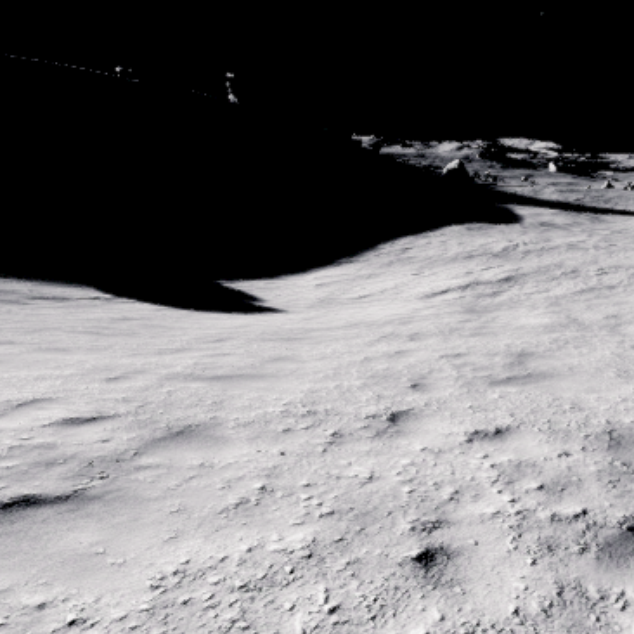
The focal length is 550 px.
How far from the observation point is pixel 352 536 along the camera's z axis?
11.9 feet

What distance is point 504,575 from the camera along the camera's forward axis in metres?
3.12

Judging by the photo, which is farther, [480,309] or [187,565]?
[480,309]

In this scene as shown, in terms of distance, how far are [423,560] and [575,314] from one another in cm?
1201

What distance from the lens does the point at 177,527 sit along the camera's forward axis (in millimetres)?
3899

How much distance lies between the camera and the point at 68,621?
3.01 metres

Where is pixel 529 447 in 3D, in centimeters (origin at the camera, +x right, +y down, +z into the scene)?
(191, 114, 499)

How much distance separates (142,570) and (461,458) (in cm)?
262

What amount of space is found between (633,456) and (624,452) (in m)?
0.09

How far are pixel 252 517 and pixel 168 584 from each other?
2.65ft

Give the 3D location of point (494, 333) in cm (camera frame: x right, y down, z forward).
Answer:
(381, 32, 1165)

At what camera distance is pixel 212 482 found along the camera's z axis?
15.1 ft

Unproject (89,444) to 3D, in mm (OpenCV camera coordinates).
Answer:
(-2016, 1100, 5406)

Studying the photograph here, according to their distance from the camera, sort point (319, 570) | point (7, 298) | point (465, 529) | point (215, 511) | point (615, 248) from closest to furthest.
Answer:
point (319, 570) → point (465, 529) → point (215, 511) → point (7, 298) → point (615, 248)

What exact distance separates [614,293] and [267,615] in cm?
1663

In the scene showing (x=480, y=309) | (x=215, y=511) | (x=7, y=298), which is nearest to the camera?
(x=215, y=511)

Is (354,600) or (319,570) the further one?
(319,570)

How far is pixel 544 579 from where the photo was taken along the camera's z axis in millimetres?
3078

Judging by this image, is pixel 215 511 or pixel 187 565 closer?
pixel 187 565

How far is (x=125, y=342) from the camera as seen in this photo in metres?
12.1

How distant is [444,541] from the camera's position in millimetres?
3507

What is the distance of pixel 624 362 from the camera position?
828cm

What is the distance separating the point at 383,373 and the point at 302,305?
1227 cm
